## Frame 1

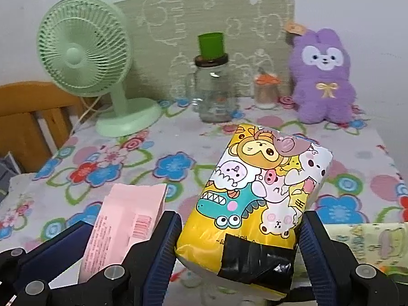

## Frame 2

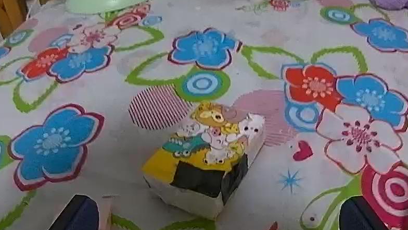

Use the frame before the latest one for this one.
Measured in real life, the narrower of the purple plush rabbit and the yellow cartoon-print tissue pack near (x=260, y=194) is the yellow cartoon-print tissue pack.
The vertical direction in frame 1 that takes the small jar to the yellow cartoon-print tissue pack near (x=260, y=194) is down.
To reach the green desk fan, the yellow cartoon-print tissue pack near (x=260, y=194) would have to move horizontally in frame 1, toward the left.
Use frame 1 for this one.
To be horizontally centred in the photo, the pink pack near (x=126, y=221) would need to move right.
